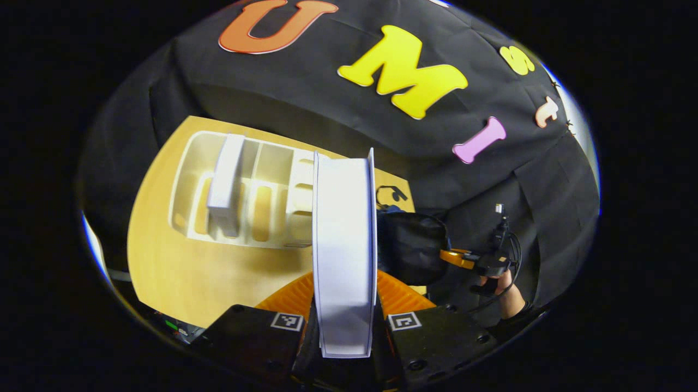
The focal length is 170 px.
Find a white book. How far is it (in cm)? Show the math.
Position in the image: (345, 245)
Opposite edges: (313, 255), (377, 253)
Size in the image = sqrt((377 - 313)^2 + (255 - 253)^2) = 64 px
Physical size ≈ 4.1 cm
Distance = focal length * physical size / size in the image = 170 * 4.1 / 64 = 10.9 cm
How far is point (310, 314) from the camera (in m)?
0.08
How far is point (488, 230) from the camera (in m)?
0.78
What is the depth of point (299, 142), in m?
0.64
